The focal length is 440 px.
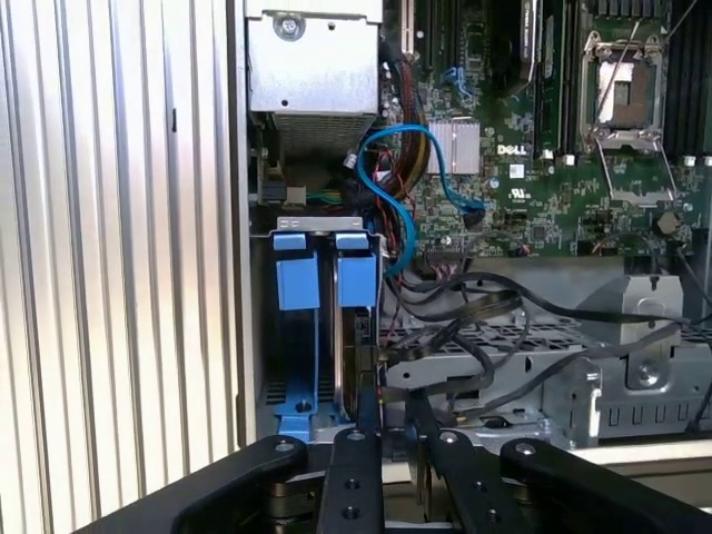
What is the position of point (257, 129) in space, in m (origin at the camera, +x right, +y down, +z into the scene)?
(-0.052, -0.077, 0.235)

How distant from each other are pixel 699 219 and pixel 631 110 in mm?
123

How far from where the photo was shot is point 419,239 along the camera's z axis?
0.374 meters

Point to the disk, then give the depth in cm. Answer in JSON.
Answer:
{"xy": [358, 279], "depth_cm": 23.2}

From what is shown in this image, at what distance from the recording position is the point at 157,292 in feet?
1.215

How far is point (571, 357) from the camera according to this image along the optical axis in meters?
0.284

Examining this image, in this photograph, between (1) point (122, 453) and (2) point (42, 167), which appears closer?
(2) point (42, 167)

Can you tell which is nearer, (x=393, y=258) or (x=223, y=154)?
(x=393, y=258)

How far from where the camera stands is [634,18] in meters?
0.376

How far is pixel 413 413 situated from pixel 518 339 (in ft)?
0.661

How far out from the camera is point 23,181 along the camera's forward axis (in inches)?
13.63

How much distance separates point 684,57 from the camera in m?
0.385

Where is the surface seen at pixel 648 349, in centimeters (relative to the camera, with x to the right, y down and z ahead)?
(21.8, 5.7, 32.4)

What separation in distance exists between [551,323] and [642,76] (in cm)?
23.2

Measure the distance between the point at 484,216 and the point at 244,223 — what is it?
0.238 metres

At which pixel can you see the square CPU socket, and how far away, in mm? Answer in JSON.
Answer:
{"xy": [625, 88], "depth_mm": 382}

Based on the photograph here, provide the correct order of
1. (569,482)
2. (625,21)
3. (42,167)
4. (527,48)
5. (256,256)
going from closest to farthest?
(569,482) < (256,256) < (527,48) < (42,167) < (625,21)

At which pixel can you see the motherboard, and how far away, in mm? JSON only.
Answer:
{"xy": [524, 189], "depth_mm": 382}

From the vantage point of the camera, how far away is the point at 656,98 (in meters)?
0.388

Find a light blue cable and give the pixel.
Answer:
(399, 213)

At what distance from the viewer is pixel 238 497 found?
3.83 inches
